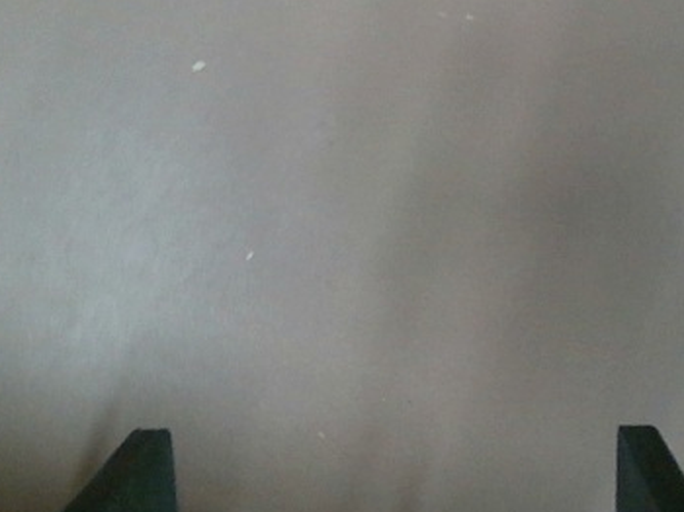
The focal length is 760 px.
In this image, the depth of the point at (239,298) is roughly 16 inches.
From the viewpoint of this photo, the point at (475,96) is 16 inches away.
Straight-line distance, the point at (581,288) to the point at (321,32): 8 inches.
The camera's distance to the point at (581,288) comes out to 17 inches.
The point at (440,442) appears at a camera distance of 17 inches.
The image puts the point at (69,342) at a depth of 16 inches.
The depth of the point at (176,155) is 16 inches.
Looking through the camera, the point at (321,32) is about 16 inches away.
